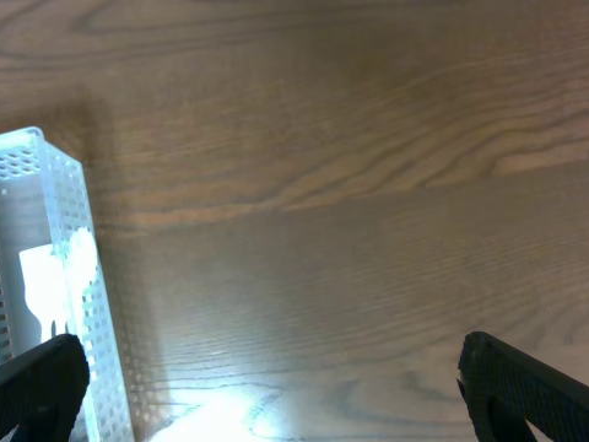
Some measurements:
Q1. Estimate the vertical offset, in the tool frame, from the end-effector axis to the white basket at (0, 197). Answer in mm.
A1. You'd move 85 millimetres down.

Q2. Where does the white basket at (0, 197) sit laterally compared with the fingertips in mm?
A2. For the white basket at (0, 197): 289 millimetres left.

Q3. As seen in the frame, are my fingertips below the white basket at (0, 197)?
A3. Yes.

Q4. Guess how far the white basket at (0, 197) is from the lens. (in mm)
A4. Estimated at 429 millimetres.

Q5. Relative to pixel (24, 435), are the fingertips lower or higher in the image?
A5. The fingertips are higher in the image.

